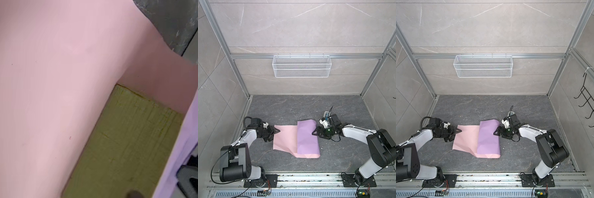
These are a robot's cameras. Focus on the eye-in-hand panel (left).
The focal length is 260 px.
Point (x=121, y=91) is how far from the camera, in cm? About 25.3 centimeters
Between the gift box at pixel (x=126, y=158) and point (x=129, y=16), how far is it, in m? About 0.118 meters
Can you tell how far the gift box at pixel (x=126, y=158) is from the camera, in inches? About 9.7 inches
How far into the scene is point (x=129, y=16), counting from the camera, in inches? About 8.6 inches
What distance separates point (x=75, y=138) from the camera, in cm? About 24.2 centimeters
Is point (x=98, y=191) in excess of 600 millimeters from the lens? No
